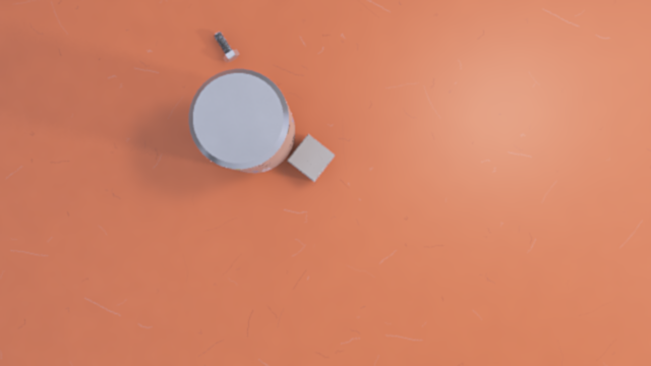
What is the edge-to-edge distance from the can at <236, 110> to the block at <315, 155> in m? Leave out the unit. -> 0.004
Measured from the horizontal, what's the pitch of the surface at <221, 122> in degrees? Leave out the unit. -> 0
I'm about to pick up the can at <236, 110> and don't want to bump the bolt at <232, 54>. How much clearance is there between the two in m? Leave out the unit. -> 0.028
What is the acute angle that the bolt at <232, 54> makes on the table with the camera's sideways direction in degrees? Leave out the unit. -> 57
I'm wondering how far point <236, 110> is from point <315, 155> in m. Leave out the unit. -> 0.103
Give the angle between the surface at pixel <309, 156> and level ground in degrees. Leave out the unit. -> 0
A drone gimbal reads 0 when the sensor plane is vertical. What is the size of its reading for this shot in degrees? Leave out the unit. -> 89
